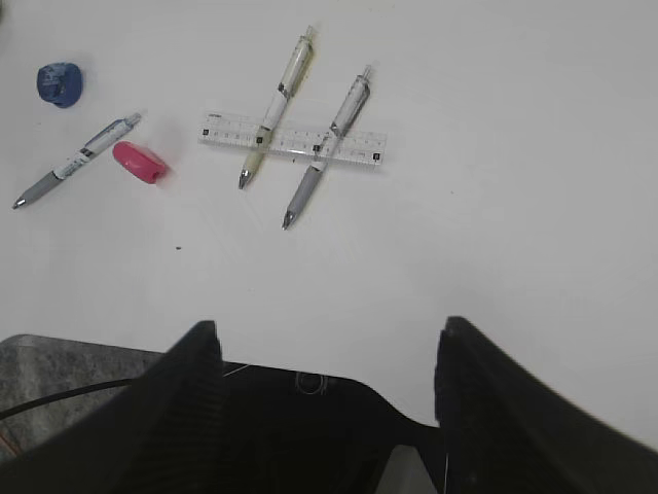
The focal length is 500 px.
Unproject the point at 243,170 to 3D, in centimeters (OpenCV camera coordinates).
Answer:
(-7.3, -4.8, 42.2)

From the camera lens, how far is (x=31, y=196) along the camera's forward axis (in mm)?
472

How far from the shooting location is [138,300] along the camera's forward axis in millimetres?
439

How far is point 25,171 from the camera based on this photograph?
488 millimetres

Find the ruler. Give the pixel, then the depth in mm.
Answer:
(292,140), 416 mm

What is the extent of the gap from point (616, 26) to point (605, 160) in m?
0.101

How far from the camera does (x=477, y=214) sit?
379 millimetres

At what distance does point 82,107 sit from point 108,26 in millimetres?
82

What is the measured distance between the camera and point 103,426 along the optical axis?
76 millimetres

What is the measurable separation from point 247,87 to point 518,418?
0.407 meters

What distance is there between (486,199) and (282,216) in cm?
16.2

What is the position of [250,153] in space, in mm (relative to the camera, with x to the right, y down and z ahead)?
(-67, -62, 423)

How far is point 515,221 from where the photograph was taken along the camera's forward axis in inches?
14.64

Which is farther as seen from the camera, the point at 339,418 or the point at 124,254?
the point at 339,418

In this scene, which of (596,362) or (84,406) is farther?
(84,406)

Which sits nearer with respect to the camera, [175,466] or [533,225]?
[175,466]

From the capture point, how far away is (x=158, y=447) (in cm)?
7.9

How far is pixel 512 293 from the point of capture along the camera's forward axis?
0.366 m
